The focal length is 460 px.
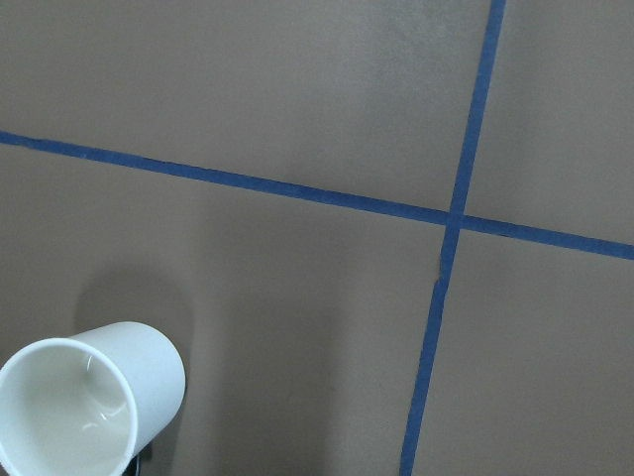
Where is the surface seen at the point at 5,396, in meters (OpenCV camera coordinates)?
(-0.189, 0.097, 0.276)

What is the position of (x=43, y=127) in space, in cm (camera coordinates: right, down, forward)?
(-21.9, -8.7, 36.5)

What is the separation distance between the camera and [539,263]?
32.3cm

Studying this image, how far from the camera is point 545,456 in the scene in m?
0.322

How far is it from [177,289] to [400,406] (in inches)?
7.41

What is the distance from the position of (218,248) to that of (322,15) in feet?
0.627

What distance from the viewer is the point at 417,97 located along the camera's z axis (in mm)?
333

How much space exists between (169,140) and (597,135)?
1.023ft

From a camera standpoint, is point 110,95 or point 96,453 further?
point 110,95

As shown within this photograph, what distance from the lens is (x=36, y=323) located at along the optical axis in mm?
365

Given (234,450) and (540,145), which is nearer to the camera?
(540,145)

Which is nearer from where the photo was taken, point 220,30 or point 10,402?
point 10,402

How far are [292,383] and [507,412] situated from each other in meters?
0.155

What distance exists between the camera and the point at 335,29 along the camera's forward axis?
0.340 meters

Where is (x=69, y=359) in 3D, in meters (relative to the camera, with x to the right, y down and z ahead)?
(-0.176, 0.087, 0.324)

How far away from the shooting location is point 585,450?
0.319m

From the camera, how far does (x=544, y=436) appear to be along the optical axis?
1.057 feet

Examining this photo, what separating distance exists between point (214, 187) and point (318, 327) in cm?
13.2

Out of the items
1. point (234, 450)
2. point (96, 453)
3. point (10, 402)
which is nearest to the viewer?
point (10, 402)

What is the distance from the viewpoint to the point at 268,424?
1.127 ft

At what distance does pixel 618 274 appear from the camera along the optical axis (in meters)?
0.318

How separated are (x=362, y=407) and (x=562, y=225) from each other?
193 millimetres

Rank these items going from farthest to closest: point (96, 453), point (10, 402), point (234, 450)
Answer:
point (234, 450)
point (96, 453)
point (10, 402)
